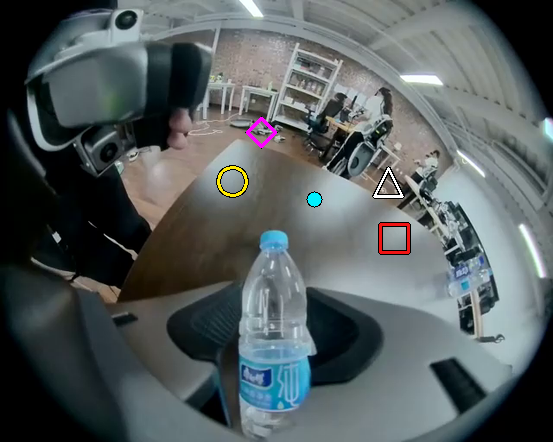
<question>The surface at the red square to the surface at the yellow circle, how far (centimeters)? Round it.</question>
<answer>That's roughly 48 centimeters.</answer>
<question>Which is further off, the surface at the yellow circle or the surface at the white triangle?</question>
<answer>The surface at the white triangle lies farther out.</answer>
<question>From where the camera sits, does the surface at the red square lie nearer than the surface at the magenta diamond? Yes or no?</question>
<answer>Yes.</answer>
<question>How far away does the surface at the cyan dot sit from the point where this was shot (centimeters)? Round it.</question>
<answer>It's about 30 centimeters away.</answer>
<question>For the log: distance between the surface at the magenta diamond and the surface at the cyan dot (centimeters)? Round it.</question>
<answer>Looks like 275 centimeters.</answer>
